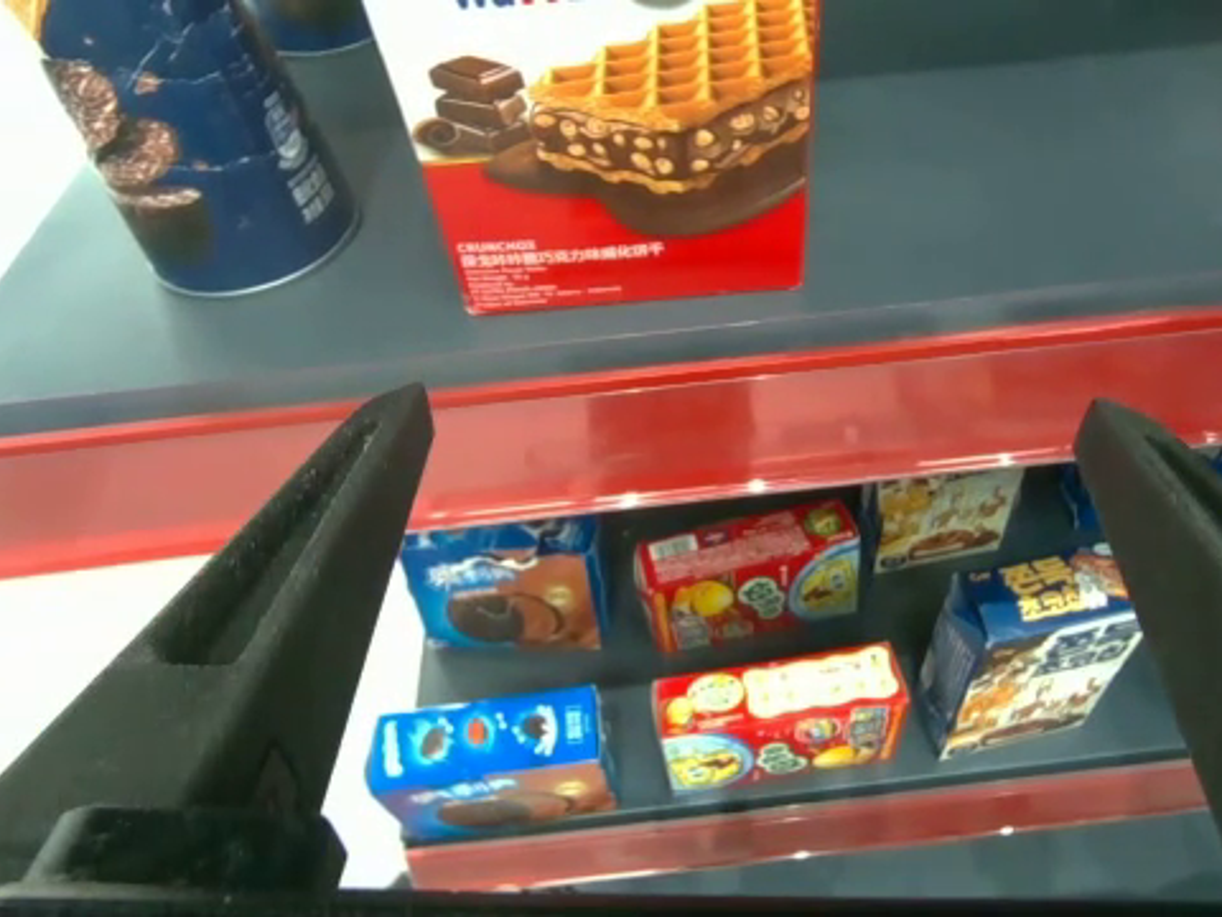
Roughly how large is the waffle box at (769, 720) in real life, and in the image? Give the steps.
True size: about 14.4 cm
Edges: (661, 738), (907, 698)
Apparent size = sqrt((907 - 661)^2 + (738 - 698)^2) = 249 px
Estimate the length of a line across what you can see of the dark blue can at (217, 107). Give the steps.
True size: about 5.5 cm
Edges: (101, 169), (283, 72)
Apparent size = sqrt((283 - 101)^2 + (169 - 72)^2) = 206 px
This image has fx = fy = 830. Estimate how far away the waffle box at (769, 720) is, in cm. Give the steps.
Distance = focal length * true size / apparent size = 830 * 14.4 / 249 = 48.0 cm
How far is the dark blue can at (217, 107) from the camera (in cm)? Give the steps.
Distance = focal length * true size / apparent size = 830 * 5.5 / 206 = 22.2 cm
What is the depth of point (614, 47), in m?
0.18
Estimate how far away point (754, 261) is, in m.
0.22
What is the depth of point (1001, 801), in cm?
52.9
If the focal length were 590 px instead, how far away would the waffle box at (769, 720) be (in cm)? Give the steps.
Distance = focal length * true size / apparent size = 590 * 14.4 / 249 = 34.1 cm
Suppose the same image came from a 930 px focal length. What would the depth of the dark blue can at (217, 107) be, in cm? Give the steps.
Distance = focal length * true size / apparent size = 930 * 5.5 / 206 = 24.8 cm
